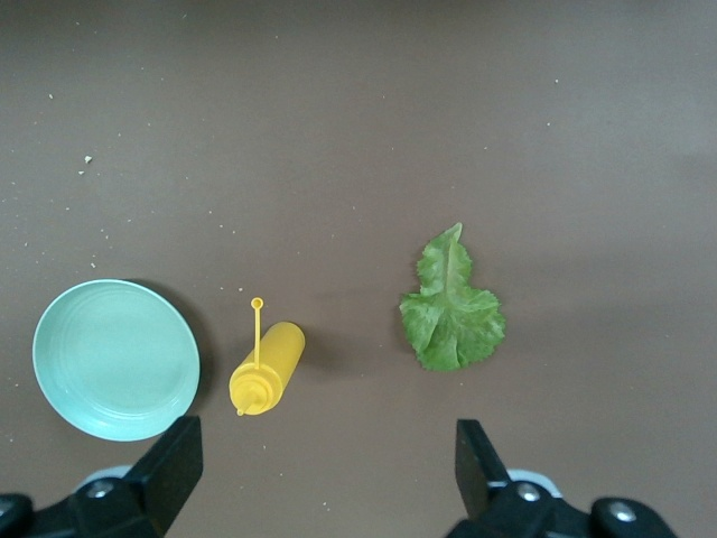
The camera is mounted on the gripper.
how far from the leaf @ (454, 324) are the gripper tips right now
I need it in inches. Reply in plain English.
The leaf @ (454, 324) is located 14.1 in from the end effector's fingertips.
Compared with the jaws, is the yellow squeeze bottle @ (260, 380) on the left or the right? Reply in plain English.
To bring the tool in line with the yellow squeeze bottle @ (260, 380), nudge it left.
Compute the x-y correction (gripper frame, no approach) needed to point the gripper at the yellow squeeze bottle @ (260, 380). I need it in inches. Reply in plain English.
The sideways and vertical offset from the gripper's axis to the yellow squeeze bottle @ (260, 380) is 2.9 in left and 2.3 in down.
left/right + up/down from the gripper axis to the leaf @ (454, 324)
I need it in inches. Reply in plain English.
The sideways and vertical offset from the gripper's axis to the leaf @ (454, 324) is 4.8 in right and 1.6 in down.
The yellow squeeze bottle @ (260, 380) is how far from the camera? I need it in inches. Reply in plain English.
The camera sees the yellow squeeze bottle @ (260, 380) at a depth of 14.6 in.
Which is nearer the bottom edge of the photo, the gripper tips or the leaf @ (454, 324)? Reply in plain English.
The gripper tips are nearer the bottom of the photo than the leaf @ (454, 324).
